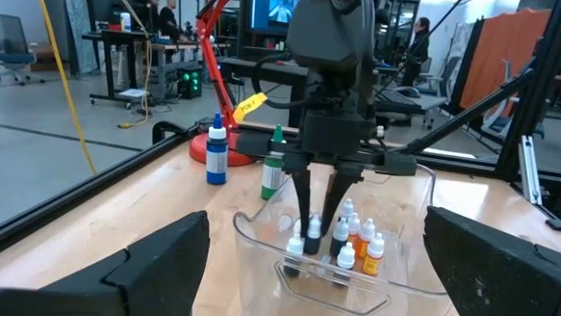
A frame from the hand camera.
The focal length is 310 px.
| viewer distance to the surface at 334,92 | 10.4 in |
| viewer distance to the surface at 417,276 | 13.6 in |
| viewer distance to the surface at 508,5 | 142.4 in |
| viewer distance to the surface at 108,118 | 120.6 in |
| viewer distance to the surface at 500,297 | 2.8 in |
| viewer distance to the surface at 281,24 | 51.7 in |
